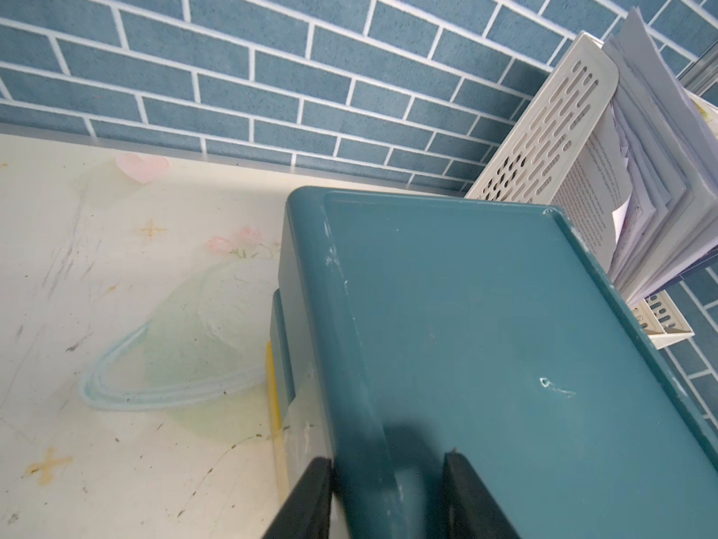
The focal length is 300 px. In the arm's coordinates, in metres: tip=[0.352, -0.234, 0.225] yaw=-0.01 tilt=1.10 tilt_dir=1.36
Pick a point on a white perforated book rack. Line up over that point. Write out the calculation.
White perforated book rack: pixel (523, 174)
Where the gripper would land: (388, 456)
Error right in the image: about 0.217 m
Error up in the image: about 0.319 m
Image right, in the arm's axes = (cos(yaw), sin(yaw)) = (cos(-0.01), sin(-0.01)) = (1.000, -0.010)
Image up, in the arm's axes = (-sin(yaw), cos(yaw)) = (0.010, 1.000)
Move = error right * image right + error up * image up = 0.217 * (1.000, -0.010) + 0.319 * (0.010, 1.000) = (0.220, 0.317) m
New position = tip + move = (0.352, -0.234) + (0.220, 0.317) = (0.572, 0.083) m
Length of the move = sqrt(0.220^2 + 0.317^2) = 0.386 m
Already lined up (within 0.02 m)? 0.386 >= 0.02, so no
